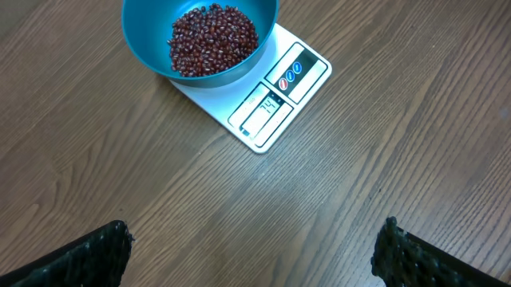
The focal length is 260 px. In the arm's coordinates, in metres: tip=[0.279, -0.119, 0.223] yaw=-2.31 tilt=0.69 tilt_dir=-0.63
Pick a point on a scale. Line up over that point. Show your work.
Scale: pixel (279, 95)
Spot straight below the gripper: (272, 213)
Gap right in the picture ≈ 0.010 m
Gap up in the picture ≈ 0.147 m
Picture right, in the arm's axes = (cos(yaw), sin(yaw)) = (cos(-2.31), sin(-2.31)) = (-0.674, -0.739)
Picture up, in the arm's axes = (-sin(yaw), cos(yaw)) = (0.739, -0.674)
Move = gap right × picture right + gap up × picture up = 0.010 × (-0.674, -0.739) + 0.147 × (0.739, -0.674) = (0.102, -0.106) m
Target = tip + move = (0.279, -0.119) + (0.102, -0.106) = (0.381, -0.225) m
Length of the move = √(0.102² + (-0.106)²) = 0.147 m
Lined up before moving (within 0.02 m)? 0.147 ≥ 0.02, so no
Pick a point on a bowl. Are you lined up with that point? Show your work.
Bowl: pixel (144, 40)
Spot straight below the gripper: (272, 213)
Gap right in the picture ≈ -0.144 m
Gap up in the picture ≈ 0.192 m
Picture right, in the arm's axes = (cos(yaw), sin(yaw)) = (cos(-2.31), sin(-2.31)) = (-0.674, -0.739)
Picture up, in the arm's axes = (-sin(yaw), cos(yaw)) = (0.739, -0.674)
Move = gap right × picture right + gap up × picture up = -0.144 × (-0.674, -0.739) + 0.192 × (0.739, -0.674) = (0.239, -0.023) m
Target = tip + move = (0.279, -0.119) + (0.239, -0.023) = (0.518, -0.142) m
Length of the move = √(0.239² + (-0.023)²) = 0.240 m
Lined up (within 0.02 m)? 0.240 ≥ 0.02, so no
